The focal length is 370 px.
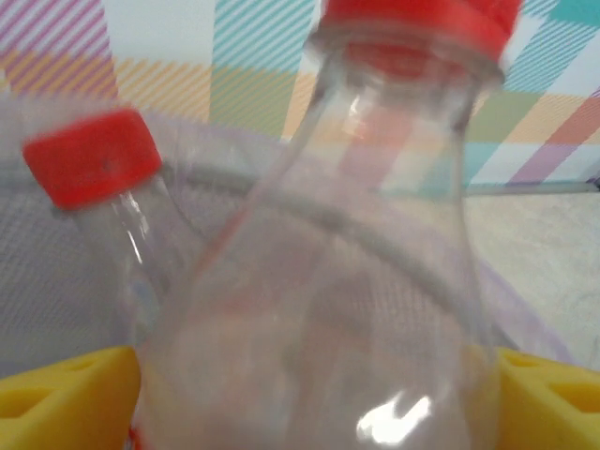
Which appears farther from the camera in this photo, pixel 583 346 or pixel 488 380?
pixel 583 346

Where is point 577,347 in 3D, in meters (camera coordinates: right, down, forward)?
(0.360, 0.154, 0.464)

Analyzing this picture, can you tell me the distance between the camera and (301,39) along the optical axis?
0.352m

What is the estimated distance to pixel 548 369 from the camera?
0.244 feet

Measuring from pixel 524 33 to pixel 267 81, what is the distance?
290 mm

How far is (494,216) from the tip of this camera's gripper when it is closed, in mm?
577

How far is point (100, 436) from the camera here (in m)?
0.076

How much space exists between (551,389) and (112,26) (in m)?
0.367

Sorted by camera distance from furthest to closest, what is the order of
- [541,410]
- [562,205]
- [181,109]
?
[562,205], [181,109], [541,410]

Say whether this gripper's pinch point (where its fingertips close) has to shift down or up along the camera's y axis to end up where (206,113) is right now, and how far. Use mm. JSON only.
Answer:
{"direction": "up", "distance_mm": 156}

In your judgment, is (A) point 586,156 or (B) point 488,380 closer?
(B) point 488,380

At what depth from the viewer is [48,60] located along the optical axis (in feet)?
1.030

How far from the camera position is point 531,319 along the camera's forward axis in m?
0.473

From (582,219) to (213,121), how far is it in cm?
62.8

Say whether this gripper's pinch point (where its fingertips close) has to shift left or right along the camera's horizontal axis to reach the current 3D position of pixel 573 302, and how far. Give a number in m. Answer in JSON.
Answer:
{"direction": "right", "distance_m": 0.388}

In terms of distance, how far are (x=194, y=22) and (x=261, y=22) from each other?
59 mm

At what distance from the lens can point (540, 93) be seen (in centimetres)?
48.7

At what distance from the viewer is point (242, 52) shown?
1.144ft

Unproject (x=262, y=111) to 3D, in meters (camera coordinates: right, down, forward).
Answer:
(-0.035, -0.128, 0.410)

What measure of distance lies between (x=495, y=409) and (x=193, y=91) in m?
0.371

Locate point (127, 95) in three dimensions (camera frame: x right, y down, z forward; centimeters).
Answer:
(-16.4, -12.8, 35.7)

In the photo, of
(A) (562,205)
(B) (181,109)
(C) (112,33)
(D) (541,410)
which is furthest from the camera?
(A) (562,205)

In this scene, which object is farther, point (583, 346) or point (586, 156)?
point (586, 156)

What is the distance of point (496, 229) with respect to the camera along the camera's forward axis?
0.558 meters

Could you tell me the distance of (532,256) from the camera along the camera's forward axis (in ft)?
1.776

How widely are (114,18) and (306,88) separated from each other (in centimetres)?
18.9

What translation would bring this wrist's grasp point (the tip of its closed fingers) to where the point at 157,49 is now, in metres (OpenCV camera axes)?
(-0.123, -0.194, 0.235)
